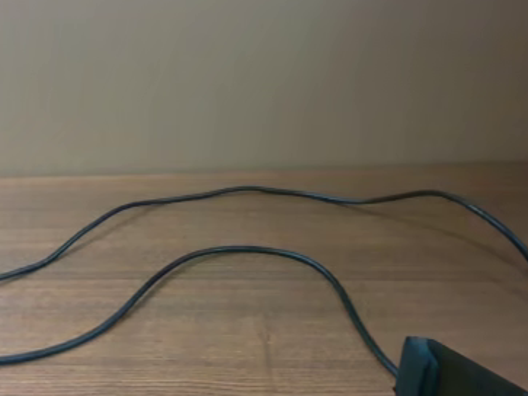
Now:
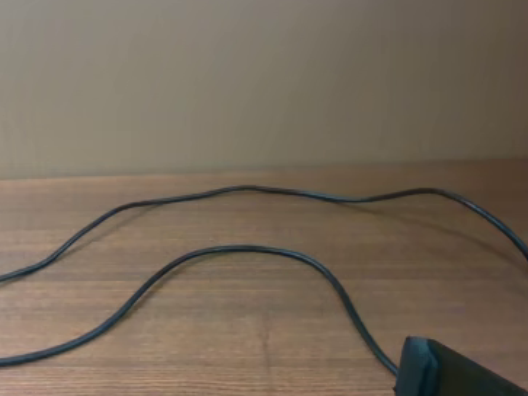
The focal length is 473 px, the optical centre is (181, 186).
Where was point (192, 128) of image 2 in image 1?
[194, 129]
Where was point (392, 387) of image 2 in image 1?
[392, 388]
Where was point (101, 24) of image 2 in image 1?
[104, 23]
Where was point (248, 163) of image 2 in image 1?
[249, 164]
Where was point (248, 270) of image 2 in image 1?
[249, 270]
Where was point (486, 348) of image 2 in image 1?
[487, 351]
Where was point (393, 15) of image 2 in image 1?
[396, 17]
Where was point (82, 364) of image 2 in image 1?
[82, 363]
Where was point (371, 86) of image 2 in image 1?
[374, 88]
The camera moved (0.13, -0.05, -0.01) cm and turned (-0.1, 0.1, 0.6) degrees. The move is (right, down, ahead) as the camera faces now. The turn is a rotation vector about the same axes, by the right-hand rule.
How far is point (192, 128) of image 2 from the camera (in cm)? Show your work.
Same point in image 1: (194, 129)
Lens distortion: small
With the camera's turn undone = (194, 129) rotated by (0.1, -0.1, -0.6) degrees = (193, 128)
Disparity in x = 193 - 192 = 1 px, too small to triangulate
Estimated depth ~ 61.5 cm
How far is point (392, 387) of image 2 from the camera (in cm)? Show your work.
Same point in image 1: (392, 388)
Lens distortion: small
With the camera's turn undone = (392, 388) rotated by (0.1, -0.1, -0.6) degrees = (393, 385)
Disparity in y = 385 - 387 = -2 px, too small to triangulate
Estimated depth ~ 30.8 cm
